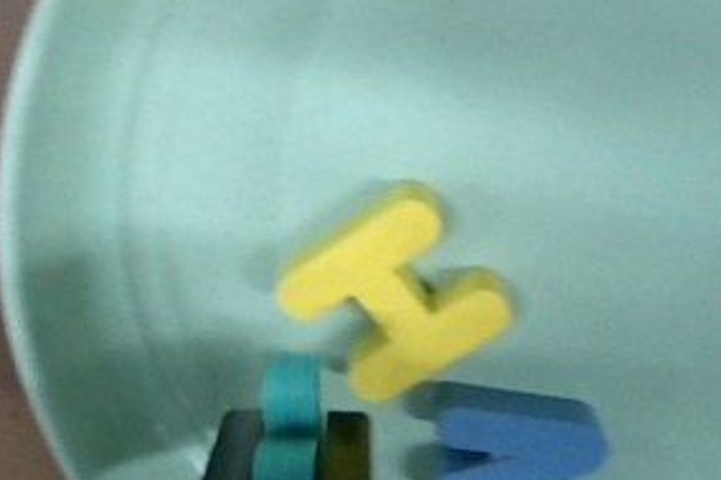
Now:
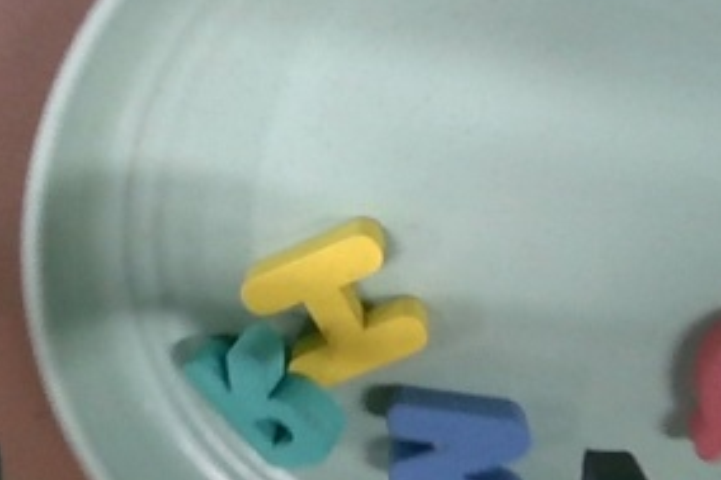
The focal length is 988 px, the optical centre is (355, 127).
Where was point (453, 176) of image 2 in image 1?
[523, 131]
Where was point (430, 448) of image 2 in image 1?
[486, 458]
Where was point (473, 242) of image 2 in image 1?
[545, 212]
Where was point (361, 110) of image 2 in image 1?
[415, 49]
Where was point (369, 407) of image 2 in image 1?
[414, 411]
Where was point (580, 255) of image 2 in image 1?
[673, 228]
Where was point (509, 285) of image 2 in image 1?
[586, 264]
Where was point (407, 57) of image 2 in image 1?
out of view
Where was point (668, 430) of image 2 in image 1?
out of view
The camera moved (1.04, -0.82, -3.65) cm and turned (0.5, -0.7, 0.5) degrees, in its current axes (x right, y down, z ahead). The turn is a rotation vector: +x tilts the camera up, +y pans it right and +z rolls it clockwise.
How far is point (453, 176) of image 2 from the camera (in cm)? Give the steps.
Match in image 1: (523, 131)
Lens distortion: small
With the camera's turn undone = (523, 131) rotated by (-0.5, 0.7, -0.5) degrees = (536, 138)
Parallax in x = 536 − 453 = 83 px
Pixels from centre = 536 − 355 = 181 px
Depth = (focal length × move right − pixels from centre × move ahead) / parallax = (988 × 1.04 − 181 × (-3.65)) / 83 = (1027.52 − (-660.65)) / 83 = 1688.17 / 83 = 20.3 cm
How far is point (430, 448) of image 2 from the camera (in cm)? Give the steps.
Match in image 1: (486, 458)
Lens distortion: small
With the camera's turn undone = (486, 458) rotated by (-0.5, 0.7, -0.5) degrees = (502, 467)
Parallax in x = 502 − 430 = 72 px
Pixels from centre = 502 − 355 = 147 px
Depth = (focal length × move right − pixels from centre × move ahead) / parallax = (988 × 1.04 − 147 × (-3.65)) / 72 = (1027.52 − (-536.55)) / 72 = 1564.07 / 72 = 21.7 cm
